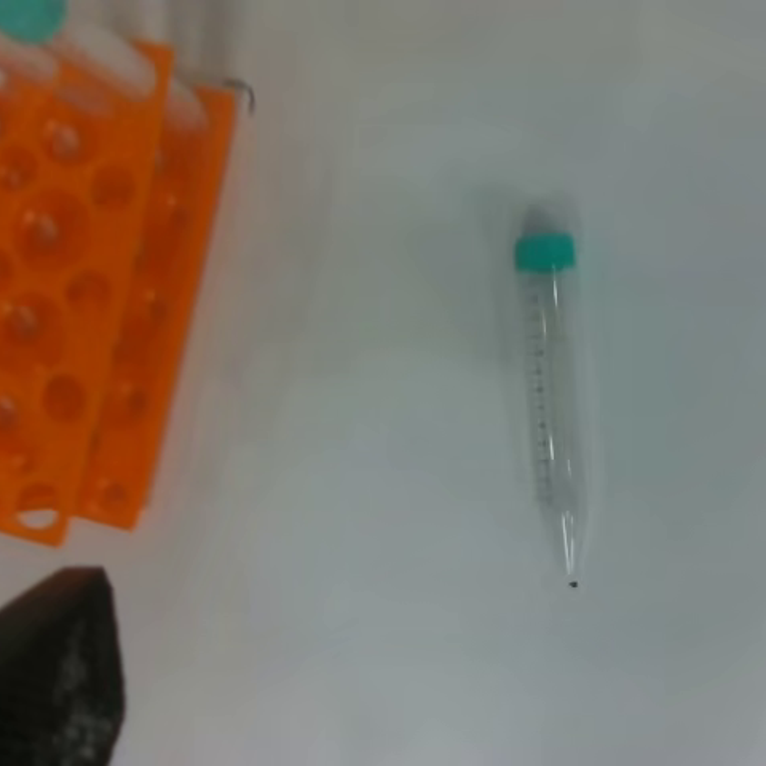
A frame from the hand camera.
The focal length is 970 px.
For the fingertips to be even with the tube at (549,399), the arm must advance 223 mm.
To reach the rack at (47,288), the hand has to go left.
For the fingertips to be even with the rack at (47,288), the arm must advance 222 mm.
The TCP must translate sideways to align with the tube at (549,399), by 35 mm to the right.
